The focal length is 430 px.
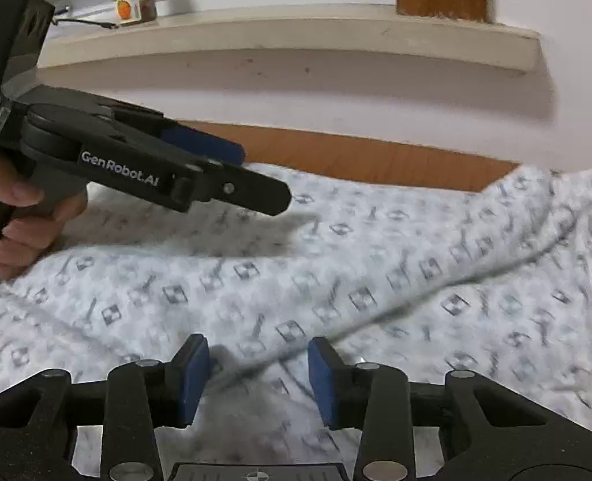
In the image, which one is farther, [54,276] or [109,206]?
[109,206]

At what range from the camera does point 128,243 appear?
0.749 feet

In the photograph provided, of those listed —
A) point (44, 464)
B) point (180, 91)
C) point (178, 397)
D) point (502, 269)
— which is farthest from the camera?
point (180, 91)

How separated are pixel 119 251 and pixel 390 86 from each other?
254 mm

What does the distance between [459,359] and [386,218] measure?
4.07 inches

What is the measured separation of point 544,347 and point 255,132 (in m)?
0.32

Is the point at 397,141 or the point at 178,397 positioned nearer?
the point at 178,397

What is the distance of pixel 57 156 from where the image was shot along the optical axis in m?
0.16

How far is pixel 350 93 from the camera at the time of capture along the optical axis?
362 millimetres

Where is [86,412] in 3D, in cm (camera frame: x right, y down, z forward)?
(-4.3, 3.6, 7.7)

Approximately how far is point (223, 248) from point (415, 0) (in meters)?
0.24

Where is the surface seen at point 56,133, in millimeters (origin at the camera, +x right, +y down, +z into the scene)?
(-98, -45, 155)

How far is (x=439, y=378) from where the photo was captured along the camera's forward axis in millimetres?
154

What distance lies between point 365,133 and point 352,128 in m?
0.01

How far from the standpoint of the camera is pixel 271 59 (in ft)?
1.22

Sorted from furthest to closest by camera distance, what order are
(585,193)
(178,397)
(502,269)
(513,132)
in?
(513,132) → (585,193) → (502,269) → (178,397)

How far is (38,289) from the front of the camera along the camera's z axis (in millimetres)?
199

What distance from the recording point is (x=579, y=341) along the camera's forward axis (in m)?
0.16

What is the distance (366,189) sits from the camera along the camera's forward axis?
0.895 feet

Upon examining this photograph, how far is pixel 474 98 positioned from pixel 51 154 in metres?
0.31

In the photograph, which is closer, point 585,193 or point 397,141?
point 585,193

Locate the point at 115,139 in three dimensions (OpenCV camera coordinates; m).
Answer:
(-0.073, -0.042, 0.162)

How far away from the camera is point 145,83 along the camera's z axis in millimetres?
443
